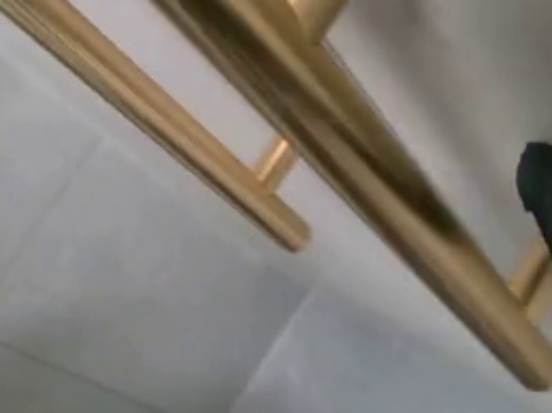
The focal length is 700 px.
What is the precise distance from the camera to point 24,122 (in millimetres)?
549

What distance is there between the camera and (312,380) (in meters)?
0.841

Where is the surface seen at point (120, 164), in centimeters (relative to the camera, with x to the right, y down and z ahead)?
(-14.4, -3.8, 62.9)

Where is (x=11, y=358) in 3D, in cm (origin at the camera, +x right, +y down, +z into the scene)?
(-24.8, 14.3, 63.6)

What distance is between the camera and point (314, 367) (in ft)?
2.775

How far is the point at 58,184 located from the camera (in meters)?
0.594

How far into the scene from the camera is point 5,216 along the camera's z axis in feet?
1.866

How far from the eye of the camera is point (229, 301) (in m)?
0.800

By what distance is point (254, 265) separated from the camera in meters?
0.812

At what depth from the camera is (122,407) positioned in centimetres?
75.7

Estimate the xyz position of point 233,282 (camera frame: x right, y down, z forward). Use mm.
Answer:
(-50, 85, 794)

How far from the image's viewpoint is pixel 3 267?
1.935 feet
